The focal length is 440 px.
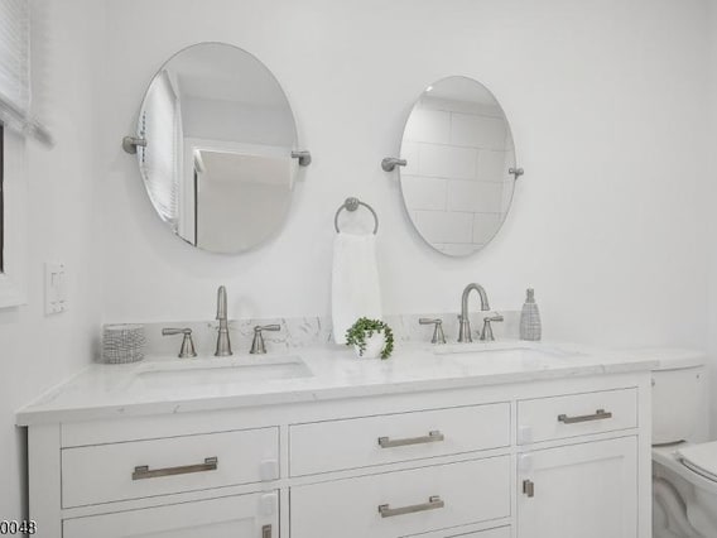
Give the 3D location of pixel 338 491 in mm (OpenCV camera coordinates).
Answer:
(-47, 550, 1088)

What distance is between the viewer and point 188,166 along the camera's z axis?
1.51 metres

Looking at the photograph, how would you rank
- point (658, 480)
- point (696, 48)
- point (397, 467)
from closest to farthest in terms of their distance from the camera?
point (397, 467), point (658, 480), point (696, 48)

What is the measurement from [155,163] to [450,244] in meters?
1.12

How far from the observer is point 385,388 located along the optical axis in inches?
44.0

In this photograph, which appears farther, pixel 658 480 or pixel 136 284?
pixel 658 480

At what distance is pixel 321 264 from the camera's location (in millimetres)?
1653

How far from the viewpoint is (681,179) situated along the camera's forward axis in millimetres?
2178

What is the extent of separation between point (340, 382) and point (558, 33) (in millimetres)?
1855

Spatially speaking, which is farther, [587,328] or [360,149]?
[587,328]

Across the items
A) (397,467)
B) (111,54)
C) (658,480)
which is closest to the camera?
(397,467)

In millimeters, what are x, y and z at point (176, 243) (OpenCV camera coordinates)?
(-616, -88, 1511)

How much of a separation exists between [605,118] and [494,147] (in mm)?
650

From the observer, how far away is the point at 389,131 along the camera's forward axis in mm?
1736

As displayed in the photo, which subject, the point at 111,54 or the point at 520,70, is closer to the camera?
the point at 111,54

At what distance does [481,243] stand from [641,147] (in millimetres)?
1034

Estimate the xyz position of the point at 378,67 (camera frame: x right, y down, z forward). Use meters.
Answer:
(0.08, -0.79, 1.72)

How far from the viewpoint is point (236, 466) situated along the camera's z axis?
3.37 ft

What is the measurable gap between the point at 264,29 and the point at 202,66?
0.27m

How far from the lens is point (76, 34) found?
1.24 metres

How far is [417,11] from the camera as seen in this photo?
177 cm

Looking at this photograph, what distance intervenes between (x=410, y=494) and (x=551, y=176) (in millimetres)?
1484

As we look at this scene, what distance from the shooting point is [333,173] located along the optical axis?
5.48 ft
